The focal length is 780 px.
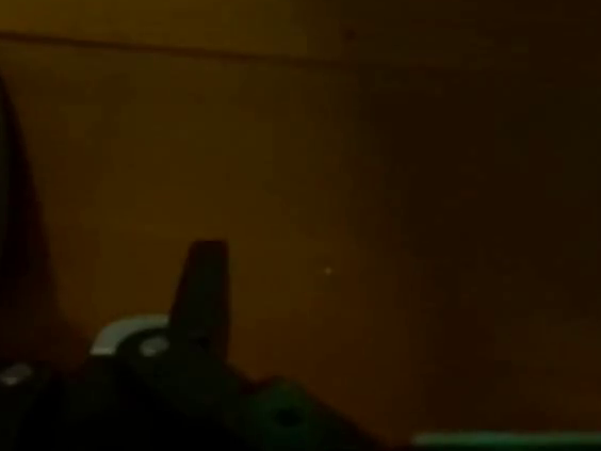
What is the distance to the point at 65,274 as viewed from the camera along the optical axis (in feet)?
1.134

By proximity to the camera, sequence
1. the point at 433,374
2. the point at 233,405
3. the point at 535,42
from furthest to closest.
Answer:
the point at 433,374 > the point at 535,42 > the point at 233,405

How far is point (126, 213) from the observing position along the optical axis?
1.112 feet

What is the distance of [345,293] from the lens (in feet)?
1.091

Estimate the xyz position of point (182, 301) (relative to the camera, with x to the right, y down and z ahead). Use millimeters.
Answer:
(-20, 13, 134)

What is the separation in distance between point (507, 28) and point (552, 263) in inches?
3.84

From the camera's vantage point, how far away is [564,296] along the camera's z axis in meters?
0.323

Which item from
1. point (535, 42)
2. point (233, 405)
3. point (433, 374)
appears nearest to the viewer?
point (233, 405)

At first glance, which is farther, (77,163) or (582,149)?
(77,163)

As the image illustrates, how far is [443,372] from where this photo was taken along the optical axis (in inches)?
13.07

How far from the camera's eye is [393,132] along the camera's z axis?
1.057ft

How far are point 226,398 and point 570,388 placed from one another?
0.262 meters

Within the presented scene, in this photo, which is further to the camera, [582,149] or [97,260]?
[97,260]

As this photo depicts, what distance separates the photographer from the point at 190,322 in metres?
0.128

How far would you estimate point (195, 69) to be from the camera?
32.8 cm

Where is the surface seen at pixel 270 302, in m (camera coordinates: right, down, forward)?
(-0.013, 0.032, 0.337)

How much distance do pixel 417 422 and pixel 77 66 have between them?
0.210 metres

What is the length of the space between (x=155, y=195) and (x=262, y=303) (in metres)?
0.065

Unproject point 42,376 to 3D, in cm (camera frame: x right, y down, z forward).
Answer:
(-3.6, 2.1, 10.9)

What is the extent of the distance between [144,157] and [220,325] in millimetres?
208

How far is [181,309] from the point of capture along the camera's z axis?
0.425ft

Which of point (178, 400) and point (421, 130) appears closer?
point (178, 400)

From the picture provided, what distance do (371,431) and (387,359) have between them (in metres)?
0.032
